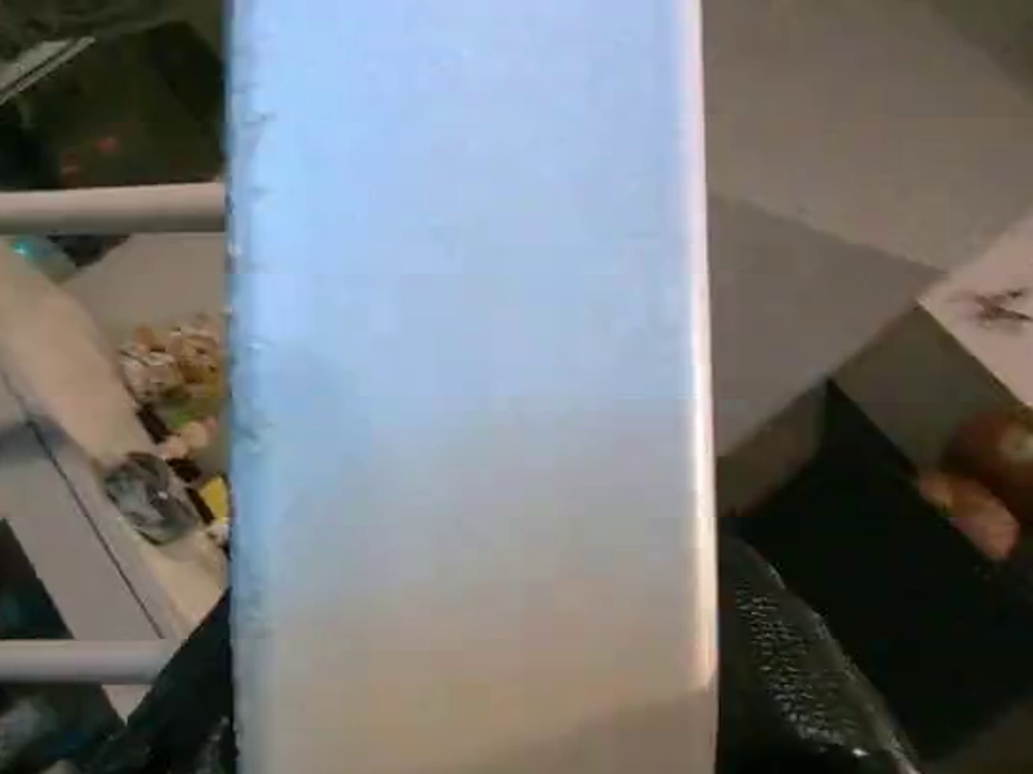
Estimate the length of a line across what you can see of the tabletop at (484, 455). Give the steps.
True span ≈ 4.4 cm
Edges: (233, 458), (712, 454)
Span in the image = sqrt((712 - 233)^2 + (458 - 454)^2) = 479 px
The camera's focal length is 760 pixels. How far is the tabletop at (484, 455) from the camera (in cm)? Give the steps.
Distance from the camera = focal length * true span / span in the image = 760 * 4.4 / 479 = 7.0 cm
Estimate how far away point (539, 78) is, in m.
0.07
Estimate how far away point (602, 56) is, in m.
0.07
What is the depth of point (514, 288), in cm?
6.7
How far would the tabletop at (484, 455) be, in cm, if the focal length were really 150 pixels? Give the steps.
Distance from the camera = focal length * true span / span in the image = 150 * 4.4 / 479 = 1.4 cm
